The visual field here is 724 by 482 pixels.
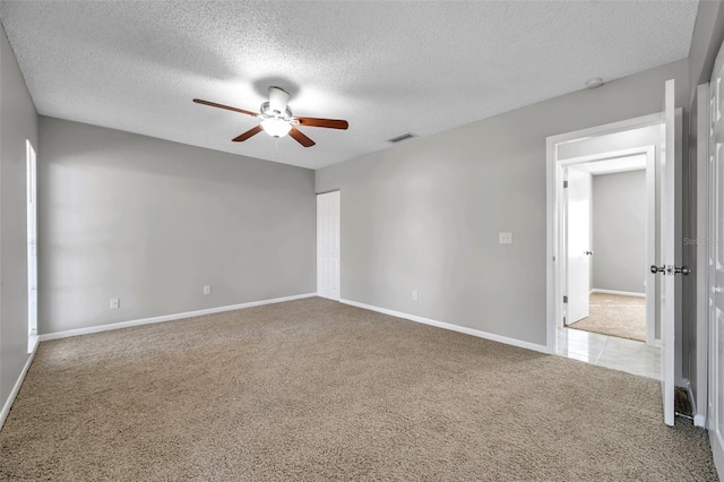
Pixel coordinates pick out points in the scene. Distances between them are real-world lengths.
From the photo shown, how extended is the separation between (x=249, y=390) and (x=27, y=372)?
2034mm

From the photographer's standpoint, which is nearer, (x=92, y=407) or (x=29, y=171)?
(x=92, y=407)

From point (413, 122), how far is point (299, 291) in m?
3.66

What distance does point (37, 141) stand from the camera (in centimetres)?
351

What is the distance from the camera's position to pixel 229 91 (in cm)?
287

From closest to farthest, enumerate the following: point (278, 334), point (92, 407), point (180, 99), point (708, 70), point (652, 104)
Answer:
point (708, 70)
point (92, 407)
point (652, 104)
point (180, 99)
point (278, 334)

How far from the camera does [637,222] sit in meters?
6.02

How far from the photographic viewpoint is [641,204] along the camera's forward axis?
233 inches

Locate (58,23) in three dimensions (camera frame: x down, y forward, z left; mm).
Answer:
(-1399, 2023, 1952)

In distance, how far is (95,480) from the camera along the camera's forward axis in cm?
148

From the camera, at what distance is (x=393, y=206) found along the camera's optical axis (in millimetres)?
4680

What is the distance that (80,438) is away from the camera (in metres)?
1.80

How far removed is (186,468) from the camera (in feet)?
5.10

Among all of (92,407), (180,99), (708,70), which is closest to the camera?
(708,70)

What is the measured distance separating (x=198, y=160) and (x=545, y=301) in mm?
4883

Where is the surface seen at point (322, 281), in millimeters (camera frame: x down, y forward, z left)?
(773, 6059, 751)

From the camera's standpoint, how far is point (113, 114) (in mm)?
3510

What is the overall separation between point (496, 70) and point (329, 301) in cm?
428

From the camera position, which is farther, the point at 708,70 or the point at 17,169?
the point at 17,169

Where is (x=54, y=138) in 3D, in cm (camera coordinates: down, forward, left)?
(-118, 362, 353)

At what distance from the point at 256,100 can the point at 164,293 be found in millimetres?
3009

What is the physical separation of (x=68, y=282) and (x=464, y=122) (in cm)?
503

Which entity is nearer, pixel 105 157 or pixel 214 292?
pixel 105 157
